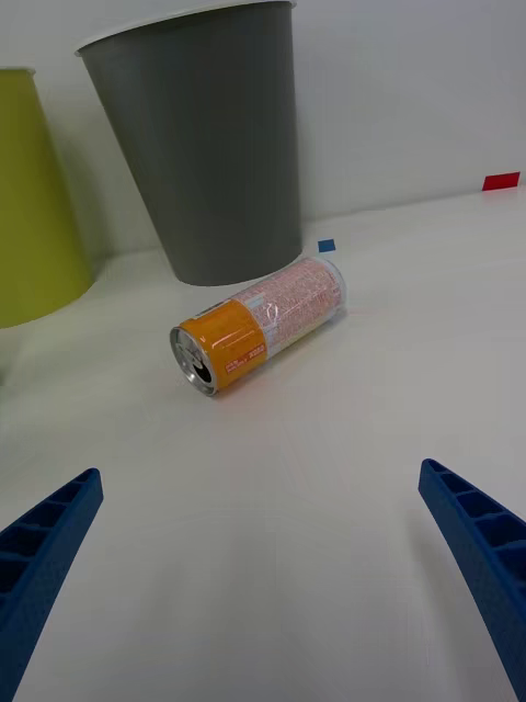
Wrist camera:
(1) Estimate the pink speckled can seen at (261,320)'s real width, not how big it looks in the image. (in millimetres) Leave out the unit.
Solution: 52
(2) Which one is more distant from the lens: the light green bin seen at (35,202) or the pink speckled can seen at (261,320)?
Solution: light green bin
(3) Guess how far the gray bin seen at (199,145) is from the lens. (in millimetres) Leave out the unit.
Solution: 374
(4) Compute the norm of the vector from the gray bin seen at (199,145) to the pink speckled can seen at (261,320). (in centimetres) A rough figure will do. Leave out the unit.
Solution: 19
